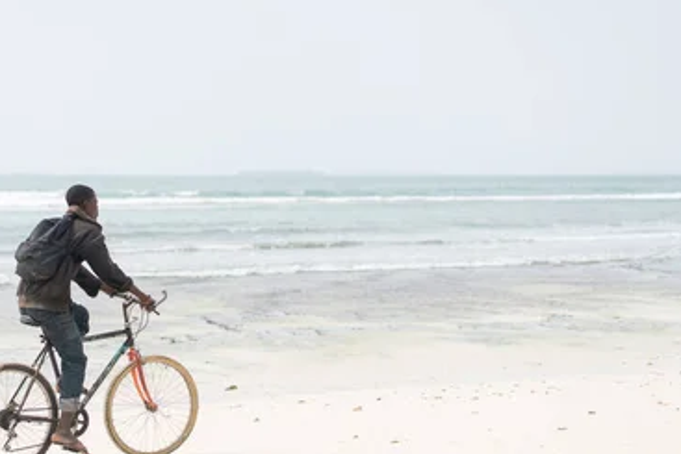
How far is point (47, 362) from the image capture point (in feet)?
42.1

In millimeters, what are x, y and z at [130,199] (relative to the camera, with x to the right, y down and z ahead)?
(-13429, -1790, 69954)

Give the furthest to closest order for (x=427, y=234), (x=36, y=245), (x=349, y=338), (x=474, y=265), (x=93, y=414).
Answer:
1. (x=427, y=234)
2. (x=474, y=265)
3. (x=349, y=338)
4. (x=93, y=414)
5. (x=36, y=245)

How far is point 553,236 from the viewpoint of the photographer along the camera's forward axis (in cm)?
3732

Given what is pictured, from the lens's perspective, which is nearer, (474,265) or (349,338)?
(349,338)

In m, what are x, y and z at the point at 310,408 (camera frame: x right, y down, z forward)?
(-0.25, 1.52, 9.17)

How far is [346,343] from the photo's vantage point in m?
13.5

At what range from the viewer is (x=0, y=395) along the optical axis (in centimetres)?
695

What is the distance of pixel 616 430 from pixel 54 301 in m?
3.96

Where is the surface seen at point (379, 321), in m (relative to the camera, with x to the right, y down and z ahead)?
(0.54, 1.33, 15.49)

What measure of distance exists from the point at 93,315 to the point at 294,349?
4208 millimetres

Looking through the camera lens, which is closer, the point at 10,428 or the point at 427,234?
the point at 10,428

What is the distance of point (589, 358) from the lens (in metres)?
12.3

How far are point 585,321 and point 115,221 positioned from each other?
105 feet

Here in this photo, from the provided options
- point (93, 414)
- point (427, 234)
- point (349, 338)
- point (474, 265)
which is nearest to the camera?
point (93, 414)

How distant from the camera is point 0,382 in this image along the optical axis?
6921 mm

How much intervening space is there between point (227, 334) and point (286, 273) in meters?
9.10

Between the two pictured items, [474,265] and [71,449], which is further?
[474,265]

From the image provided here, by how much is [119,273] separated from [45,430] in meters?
1.20

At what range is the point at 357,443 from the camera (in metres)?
7.65

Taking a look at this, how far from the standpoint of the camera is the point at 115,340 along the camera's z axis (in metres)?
15.1

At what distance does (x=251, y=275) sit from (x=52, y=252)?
1610cm

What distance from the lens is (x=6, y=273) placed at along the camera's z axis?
2289 cm
